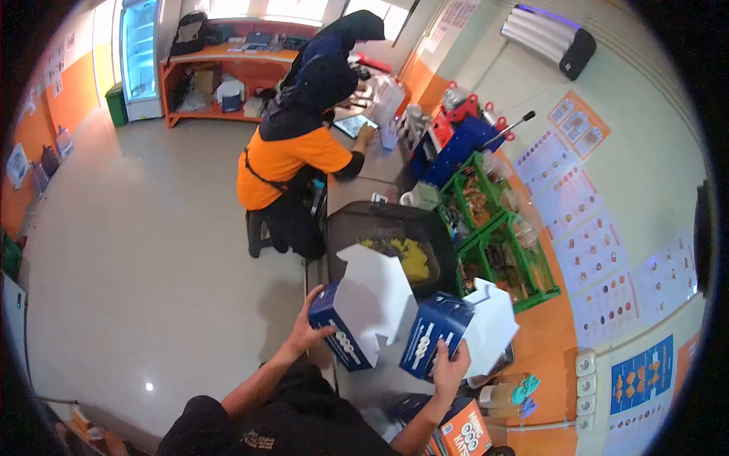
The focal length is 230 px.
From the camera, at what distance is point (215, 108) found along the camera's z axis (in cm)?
178.5

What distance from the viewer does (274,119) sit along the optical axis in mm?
787

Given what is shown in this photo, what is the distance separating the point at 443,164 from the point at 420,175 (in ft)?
0.464

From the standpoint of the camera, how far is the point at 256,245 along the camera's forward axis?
1.383 meters

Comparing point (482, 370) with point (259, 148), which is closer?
point (482, 370)

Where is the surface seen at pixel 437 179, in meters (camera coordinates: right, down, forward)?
(0.350, -0.252, 0.938)

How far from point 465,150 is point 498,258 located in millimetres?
462

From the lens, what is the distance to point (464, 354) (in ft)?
1.168

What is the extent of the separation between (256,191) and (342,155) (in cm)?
42.6

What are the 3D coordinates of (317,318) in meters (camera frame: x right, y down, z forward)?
(-0.071, 0.147, 0.408)

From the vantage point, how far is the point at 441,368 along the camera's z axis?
1.156 ft

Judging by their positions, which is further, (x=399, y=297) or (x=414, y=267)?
(x=414, y=267)

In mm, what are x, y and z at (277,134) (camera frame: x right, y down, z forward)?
(-303, -401, 802)

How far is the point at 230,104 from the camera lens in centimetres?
174.7

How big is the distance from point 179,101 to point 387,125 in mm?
2127

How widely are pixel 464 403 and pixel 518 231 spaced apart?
522 mm

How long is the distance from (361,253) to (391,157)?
0.870m

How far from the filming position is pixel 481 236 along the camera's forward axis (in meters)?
0.725

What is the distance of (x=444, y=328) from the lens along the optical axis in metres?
0.393

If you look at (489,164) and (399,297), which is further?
(489,164)

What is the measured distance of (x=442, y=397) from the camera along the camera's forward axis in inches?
13.27
